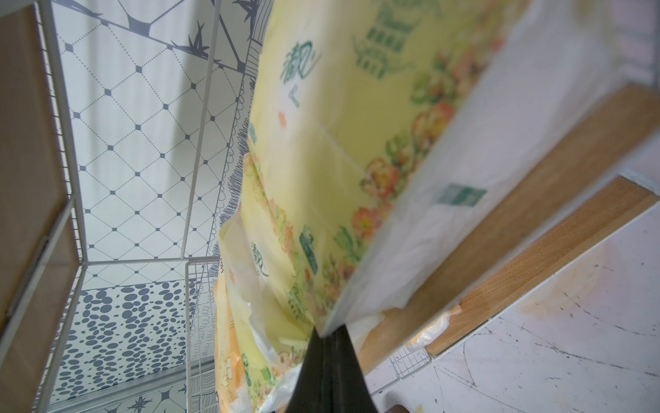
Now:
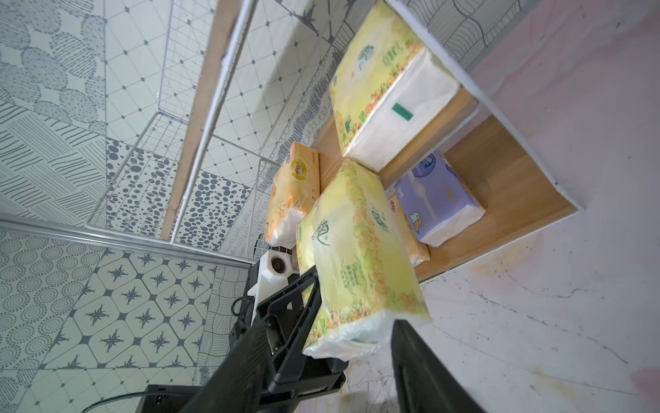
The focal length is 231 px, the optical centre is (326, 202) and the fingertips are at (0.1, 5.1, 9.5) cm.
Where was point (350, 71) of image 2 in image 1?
[275, 109]
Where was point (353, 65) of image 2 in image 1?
[278, 97]
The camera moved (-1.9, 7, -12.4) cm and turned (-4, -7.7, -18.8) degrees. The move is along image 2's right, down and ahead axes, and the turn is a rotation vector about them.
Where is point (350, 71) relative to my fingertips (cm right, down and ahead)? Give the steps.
In image 1: (275, 109)
Lens distortion: small, but non-square pixels can throw off triangulation
Estimated depth ≈ 22.2 cm
Right of the camera ≈ 2.3 cm
Down from the camera ≈ -11.7 cm
From the fingertips = (right, down, depth) - fingertips = (2.3, -11.7, 22.2) - (0.1, 5.1, 9.5) = (2.2, -16.8, 12.7) cm
Would closing now pinch that exact spot? no
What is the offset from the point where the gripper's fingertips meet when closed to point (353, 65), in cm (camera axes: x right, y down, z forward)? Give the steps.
In image 1: (278, 97)
Lens distortion: small
Without the rotation = (278, 97) rotated by (4, 7.7, 18.8) degrees = (348, 73)
Shift in y = 73 - 65 = 8 px, too small to triangulate
Estimated depth ≈ 21.8 cm
Right of the camera ≈ 2.5 cm
Down from the camera ≈ -12.0 cm
From the fingertips = (right, down, depth) - fingertips = (2.5, -12.0, 21.8) - (0.1, 5.1, 9.5) = (2.4, -17.1, 12.3) cm
Would closing now pinch that exact spot? no
